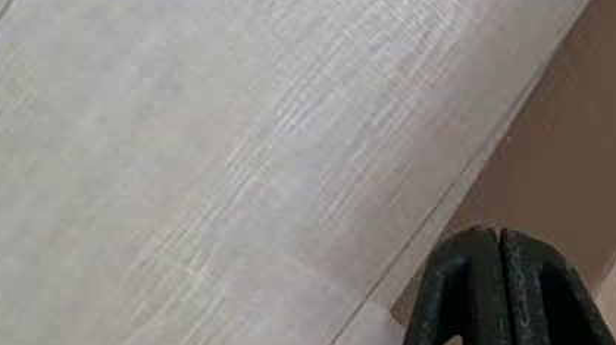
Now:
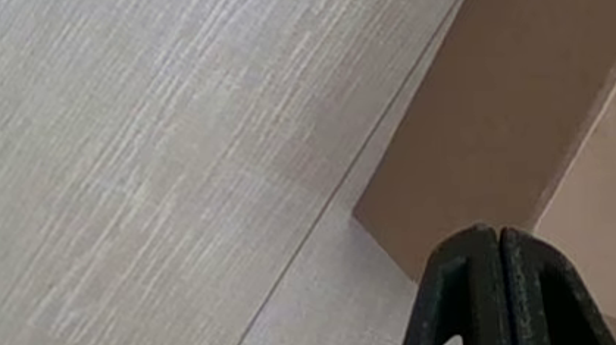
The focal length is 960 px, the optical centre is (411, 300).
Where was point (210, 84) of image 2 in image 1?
[275, 182]
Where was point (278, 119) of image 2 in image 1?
[332, 218]
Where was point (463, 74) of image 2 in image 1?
[503, 190]
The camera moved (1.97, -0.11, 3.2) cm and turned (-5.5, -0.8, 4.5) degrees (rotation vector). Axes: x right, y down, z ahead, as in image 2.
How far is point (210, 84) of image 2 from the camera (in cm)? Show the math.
In image 1: (275, 182)
Lens distortion: small
Corrected for the turn = (275, 182) rotated by (5.5, 0.8, -4.5) degrees = (274, 98)
Parallax in x = 274 - 210 = 64 px
Pixels from centre = 274 - 411 = -137 px
Depth = (focal length * move right - pixels from centre * move ahead) / parallax = (960 * 1.97 - (-137) * 3.2) / 64 = (1891.2 - (-438.4)) / 64 = 2329.6 / 64 = 36.4 cm
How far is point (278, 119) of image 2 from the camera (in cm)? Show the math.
In image 1: (332, 218)
Lens distortion: small
Corrected for the turn = (332, 218) rotated by (5.5, 0.8, -4.5) degrees = (335, 130)
Parallax in x = 335 - 278 = 57 px
Pixels from centre = 335 - 411 = -76 px
Depth = (focal length * move right - pixels from centre * move ahead) / parallax = (960 * 1.97 - (-76) * 3.2) / 57 = (1891.2 - (-243.2)) / 57 = 2134.4 / 57 = 37.4 cm
